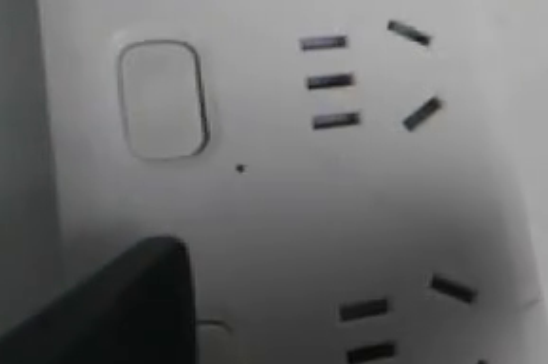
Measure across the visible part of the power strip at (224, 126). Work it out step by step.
Real span: about 6.5 cm
Edges: (57, 160), (476, 77)
Span in pixels = sqrt((476 - 57)^2 + (160 - 77)^2) = 427 px
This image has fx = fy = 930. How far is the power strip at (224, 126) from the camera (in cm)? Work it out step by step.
Distance = focal length * real span / span in pixels = 930 * 6.5 / 427 = 14.2 cm
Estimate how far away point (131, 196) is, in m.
0.133
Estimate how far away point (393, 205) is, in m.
0.144
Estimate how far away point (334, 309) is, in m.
0.138
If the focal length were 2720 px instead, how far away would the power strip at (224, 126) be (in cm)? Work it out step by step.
Distance = focal length * real span / span in pixels = 2720 * 6.5 / 427 = 41.4 cm
